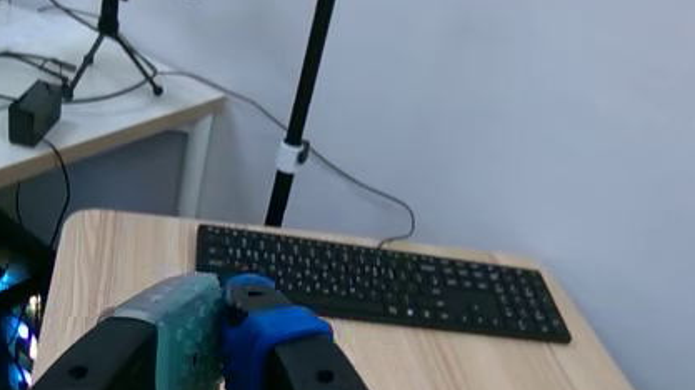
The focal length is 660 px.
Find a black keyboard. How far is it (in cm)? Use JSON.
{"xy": [384, 282], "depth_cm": 70.4}
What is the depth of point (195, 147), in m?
1.038
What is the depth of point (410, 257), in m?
0.746
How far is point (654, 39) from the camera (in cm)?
66.6
